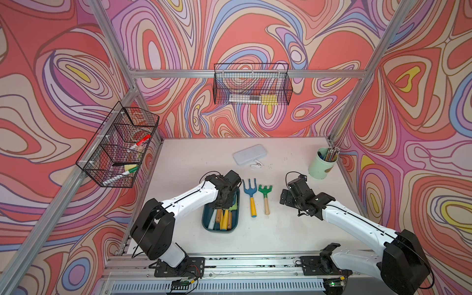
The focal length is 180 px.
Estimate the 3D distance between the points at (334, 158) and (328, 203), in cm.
44.0
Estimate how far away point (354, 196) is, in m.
1.008
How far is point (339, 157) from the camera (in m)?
1.186
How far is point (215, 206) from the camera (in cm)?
75.4
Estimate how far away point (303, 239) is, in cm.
82.9
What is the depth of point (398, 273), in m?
0.402
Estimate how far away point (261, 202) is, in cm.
93.7
